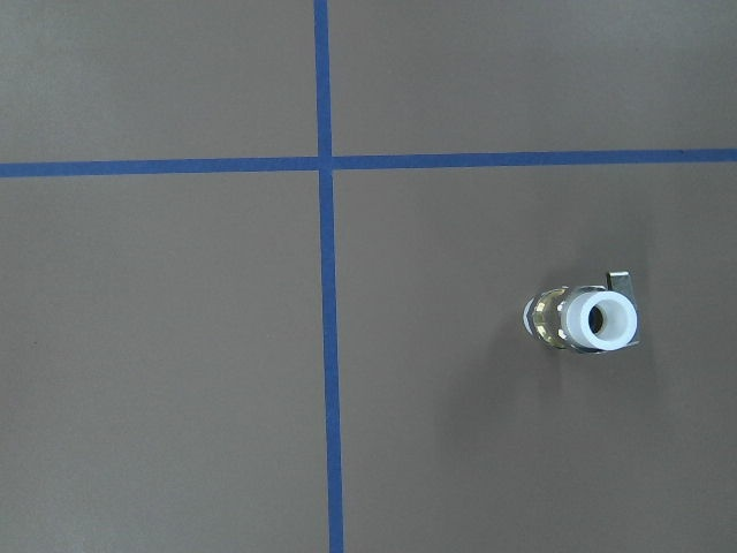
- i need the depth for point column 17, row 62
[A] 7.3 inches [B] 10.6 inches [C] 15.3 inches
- C
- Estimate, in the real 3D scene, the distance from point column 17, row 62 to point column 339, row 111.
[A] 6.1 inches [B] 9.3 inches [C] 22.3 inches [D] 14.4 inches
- B
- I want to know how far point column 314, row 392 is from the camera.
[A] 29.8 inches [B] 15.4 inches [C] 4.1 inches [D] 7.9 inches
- B
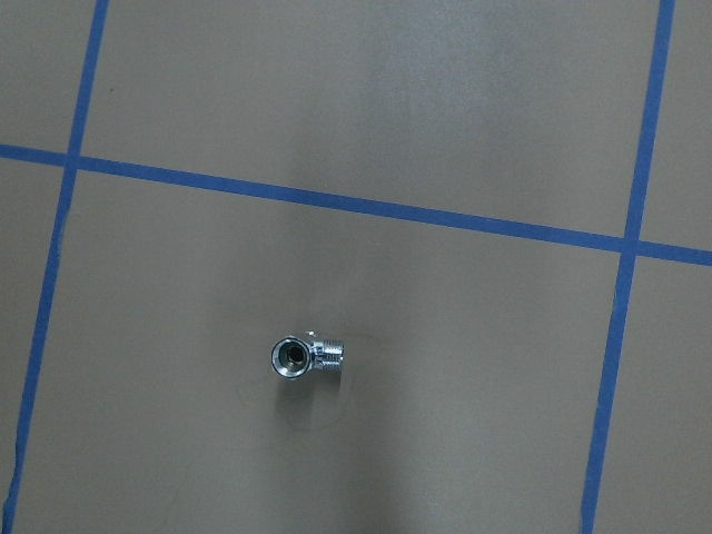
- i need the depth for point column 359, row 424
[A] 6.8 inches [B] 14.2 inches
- B
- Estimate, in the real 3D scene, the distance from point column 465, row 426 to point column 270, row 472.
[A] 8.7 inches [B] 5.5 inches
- B
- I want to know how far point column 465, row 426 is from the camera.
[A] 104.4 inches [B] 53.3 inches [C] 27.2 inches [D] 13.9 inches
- D
